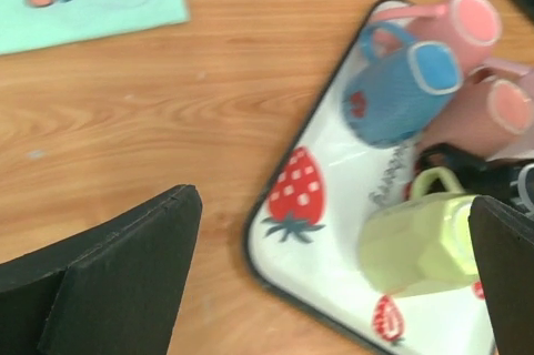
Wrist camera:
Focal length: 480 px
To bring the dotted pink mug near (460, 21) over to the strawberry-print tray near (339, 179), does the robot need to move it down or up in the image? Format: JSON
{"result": "down"}

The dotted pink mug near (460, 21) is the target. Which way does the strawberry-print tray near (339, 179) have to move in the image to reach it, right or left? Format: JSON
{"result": "right"}

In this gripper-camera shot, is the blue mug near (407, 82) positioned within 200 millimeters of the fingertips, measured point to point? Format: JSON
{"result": false}

